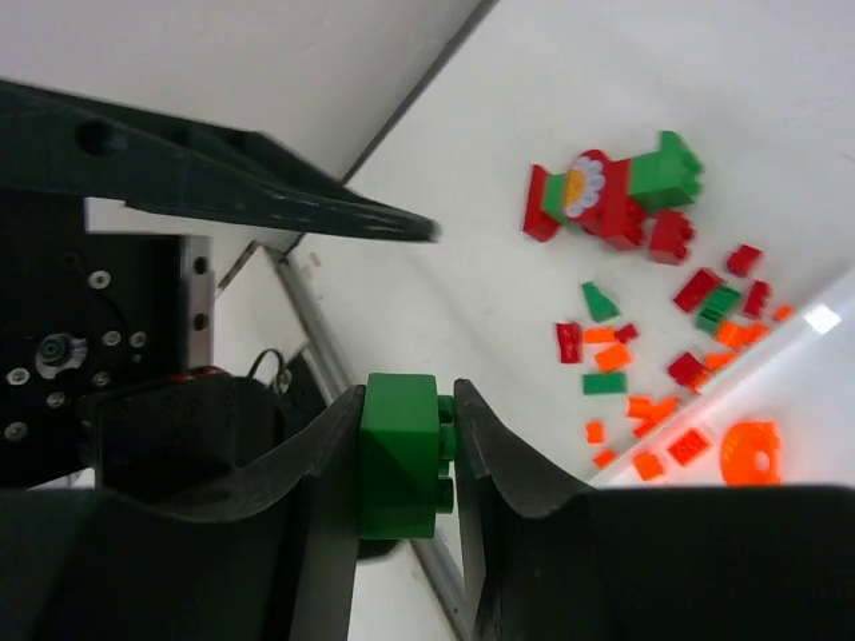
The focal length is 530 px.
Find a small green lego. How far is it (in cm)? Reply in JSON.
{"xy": [601, 306], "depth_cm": 42.1}
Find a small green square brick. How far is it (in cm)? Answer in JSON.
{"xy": [595, 383], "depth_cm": 41.4}
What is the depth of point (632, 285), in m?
0.42
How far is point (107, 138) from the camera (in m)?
0.12
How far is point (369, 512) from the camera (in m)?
0.12
